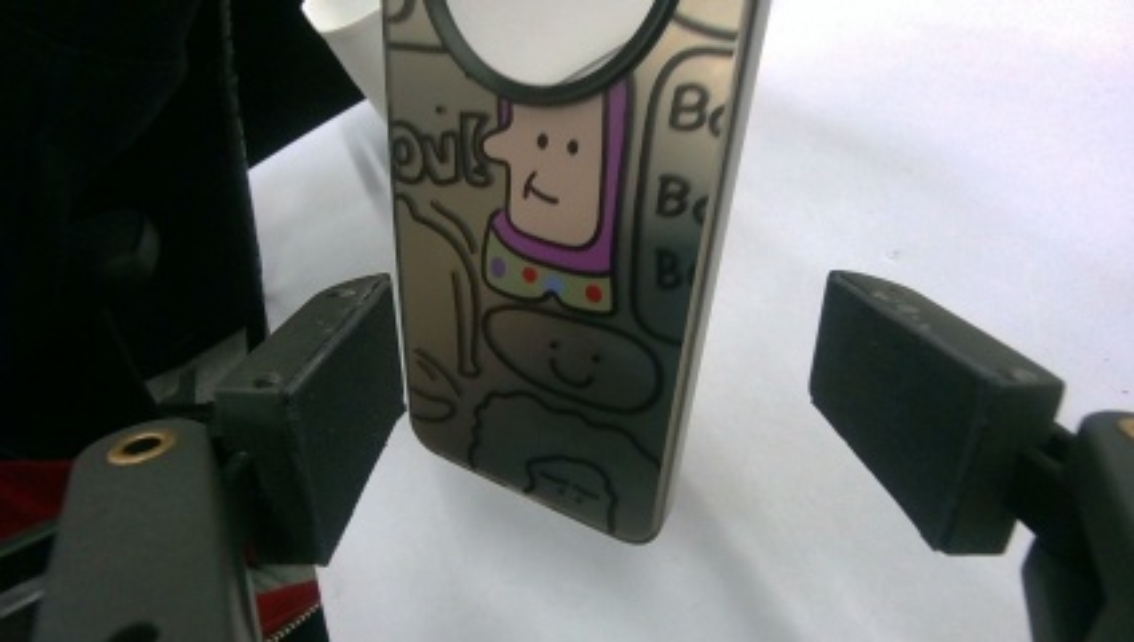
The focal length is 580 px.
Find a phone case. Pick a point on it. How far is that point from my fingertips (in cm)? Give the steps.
Where the fingertips would meet: pixel (611, 365), depth ≈ 11.2 cm
Phone case: pixel (565, 180), depth ≈ 11.3 cm
Ahead = object depth - fingertip depth = 11.3 - 11.2 = 0.1 cm
Right of the fingertips ≈ -0.9 cm
Down from the fingertips ≈ -3.6 cm
Distance = √(ahead² + right² + down²) = √(0.1² + (-0.9)² + (-3.6)²) = 3.7 cm
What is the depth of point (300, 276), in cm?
35.0
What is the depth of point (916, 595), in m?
0.147
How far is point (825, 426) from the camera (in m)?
0.183
